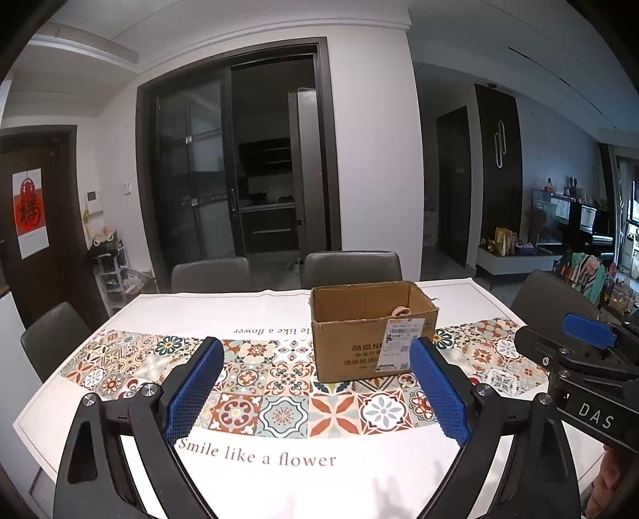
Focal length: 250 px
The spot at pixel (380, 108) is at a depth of 130 centimeters.
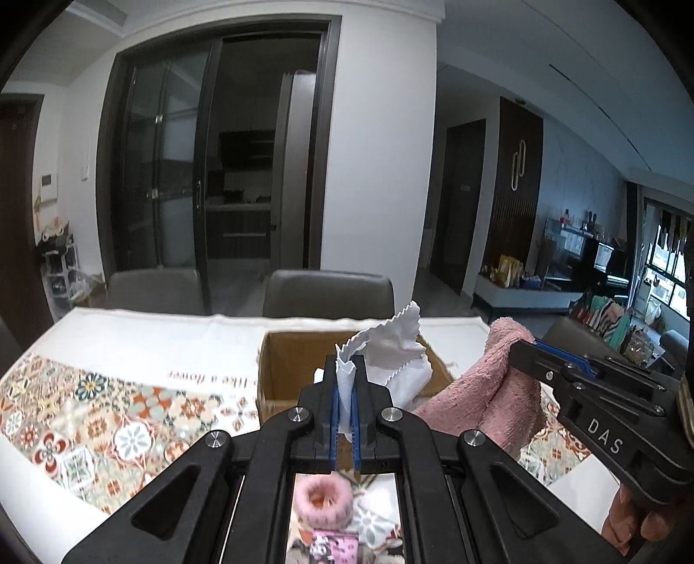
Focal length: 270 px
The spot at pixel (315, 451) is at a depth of 7 centimeters.
